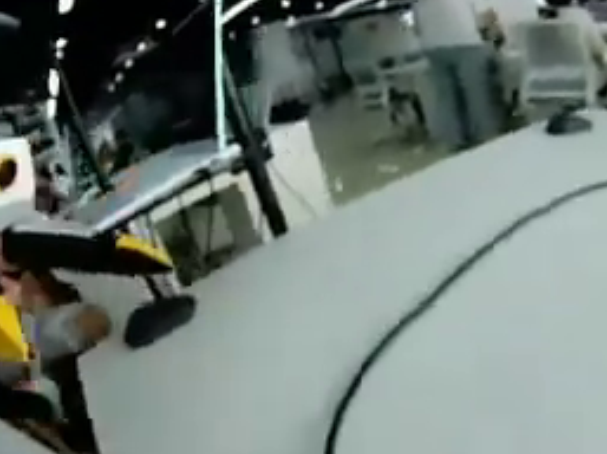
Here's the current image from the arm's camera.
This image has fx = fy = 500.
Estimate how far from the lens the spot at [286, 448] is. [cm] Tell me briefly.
The camera is 29.3 cm from the spot at [286, 448].
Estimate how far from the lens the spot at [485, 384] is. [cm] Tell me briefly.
The camera is 29.3 cm from the spot at [485, 384].
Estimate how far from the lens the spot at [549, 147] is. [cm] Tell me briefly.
The camera is 72.9 cm from the spot at [549, 147].
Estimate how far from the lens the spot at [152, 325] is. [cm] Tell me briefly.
The camera is 49.2 cm from the spot at [152, 325].
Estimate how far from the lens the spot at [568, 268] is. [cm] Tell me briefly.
The camera is 39.2 cm from the spot at [568, 268].
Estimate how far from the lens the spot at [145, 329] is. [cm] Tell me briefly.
The camera is 49.0 cm from the spot at [145, 329].
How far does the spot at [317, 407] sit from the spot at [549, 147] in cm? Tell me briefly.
Somewhere around 61.3 cm.
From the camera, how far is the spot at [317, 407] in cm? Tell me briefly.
Roughly 32.1 cm from the viewpoint.
